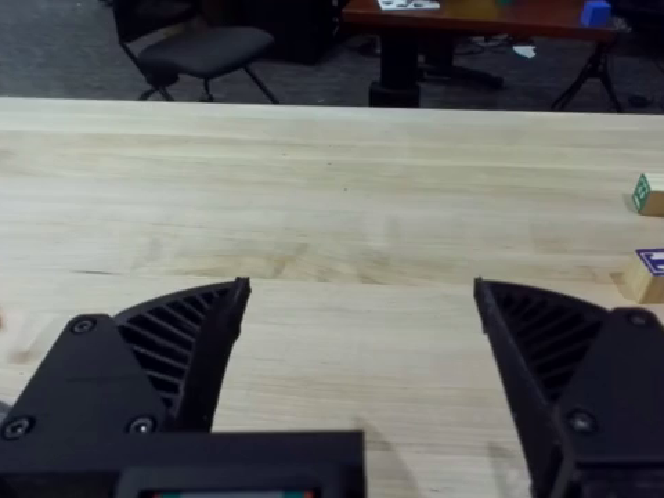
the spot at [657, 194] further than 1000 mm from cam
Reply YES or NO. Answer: NO
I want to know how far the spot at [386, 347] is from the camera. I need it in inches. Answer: roughly 13.9 in
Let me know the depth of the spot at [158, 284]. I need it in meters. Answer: roughly 0.409 m
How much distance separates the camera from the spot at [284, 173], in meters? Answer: roughly 0.526 m
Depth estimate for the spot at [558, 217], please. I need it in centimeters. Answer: roughly 45.6 cm
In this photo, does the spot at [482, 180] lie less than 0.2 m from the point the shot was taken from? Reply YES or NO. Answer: NO
